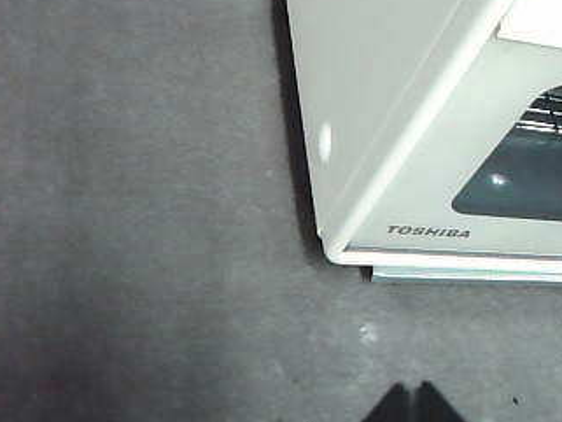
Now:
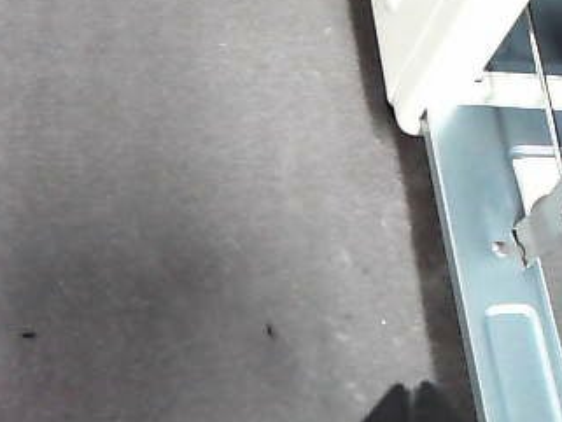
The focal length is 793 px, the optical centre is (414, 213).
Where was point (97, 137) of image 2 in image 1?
[69, 268]
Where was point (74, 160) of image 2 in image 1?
[49, 288]
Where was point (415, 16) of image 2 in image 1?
[341, 176]
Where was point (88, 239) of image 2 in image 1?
[58, 356]
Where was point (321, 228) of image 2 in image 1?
[258, 346]
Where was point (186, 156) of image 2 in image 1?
[145, 284]
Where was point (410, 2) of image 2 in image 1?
[337, 164]
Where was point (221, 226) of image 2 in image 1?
[172, 345]
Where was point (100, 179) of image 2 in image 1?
[71, 304]
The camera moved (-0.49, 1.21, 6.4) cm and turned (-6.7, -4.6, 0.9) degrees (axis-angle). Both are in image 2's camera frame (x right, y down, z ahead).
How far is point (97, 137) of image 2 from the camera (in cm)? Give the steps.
In image 1: (69, 268)
Lens distortion: small
With the camera's turn undone = (69, 268) rotated by (6.7, 4.6, -0.9) degrees = (143, 180)
Shift in x = 143 - 97 = 46 px
Pixels from centre = 143 - 414 = -271 px
Depth = (focal length × move right - pixels from centre × move ahead) / shift = (793 × (-0.49) - (-271) × 6.4) / 46 = (-388.57 - (-1734.4)) / 46 = 1345.83 / 46 = 29.3 cm
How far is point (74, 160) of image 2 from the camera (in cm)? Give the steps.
In image 1: (49, 288)
Lens distortion: small
With the camera's turn undone = (49, 288) rotated by (6.7, 4.6, -0.9) degrees = (125, 199)
Shift in x = 125 - 74 = 51 px
Pixels from centre = 125 - 414 = -289 px
Depth = (focal length × move right - pixels from centre × move ahead) / shift = (793 × (-0.49) - (-289) × 6.4) / 51 = (-388.57 - (-1849.6)) / 51 = 1461.03 / 51 = 28.6 cm
